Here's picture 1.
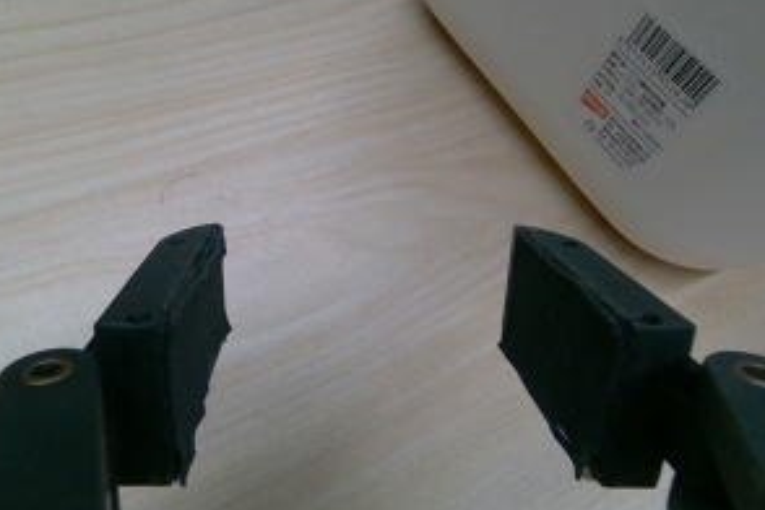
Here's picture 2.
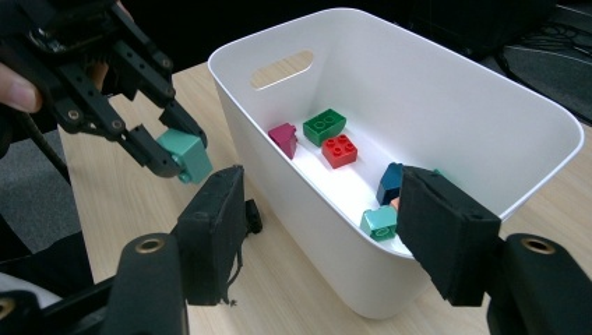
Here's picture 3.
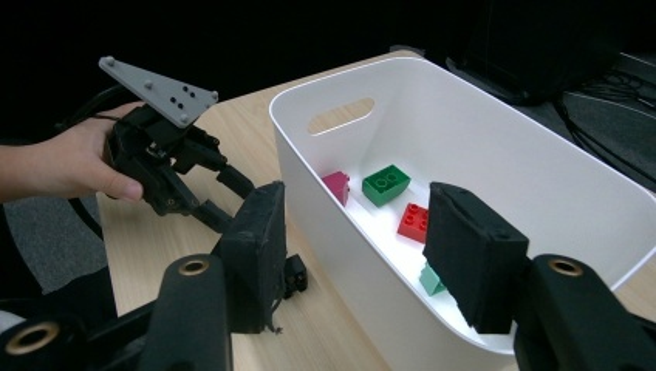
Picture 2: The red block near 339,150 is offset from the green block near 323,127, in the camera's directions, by 1.7 centimetres right, 3.0 centimetres down and 2.5 centimetres back.
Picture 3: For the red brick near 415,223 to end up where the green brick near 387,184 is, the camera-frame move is 2.3 centimetres left, 4.1 centimetres up and 3.7 centimetres forward.
